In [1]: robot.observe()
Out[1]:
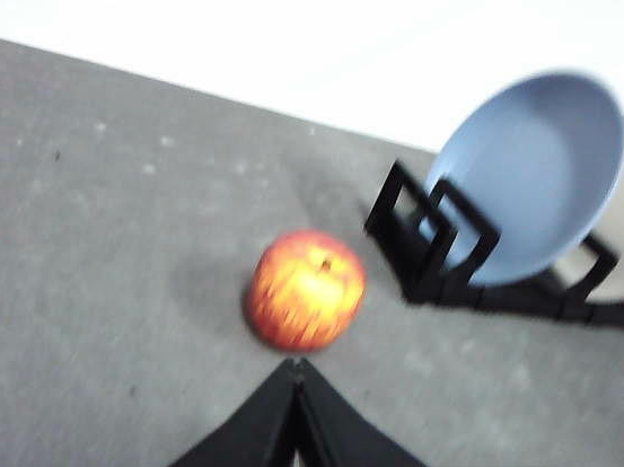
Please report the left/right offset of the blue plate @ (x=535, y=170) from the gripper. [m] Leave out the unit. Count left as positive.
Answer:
-0.217
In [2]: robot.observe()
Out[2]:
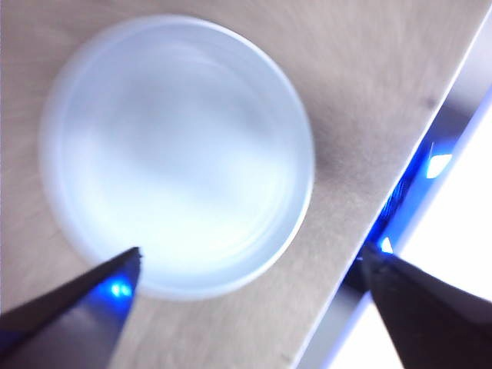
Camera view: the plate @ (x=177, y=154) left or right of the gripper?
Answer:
left
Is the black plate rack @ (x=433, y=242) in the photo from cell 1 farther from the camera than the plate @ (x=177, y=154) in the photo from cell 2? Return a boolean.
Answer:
true
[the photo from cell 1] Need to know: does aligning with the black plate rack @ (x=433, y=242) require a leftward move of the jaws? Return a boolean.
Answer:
false
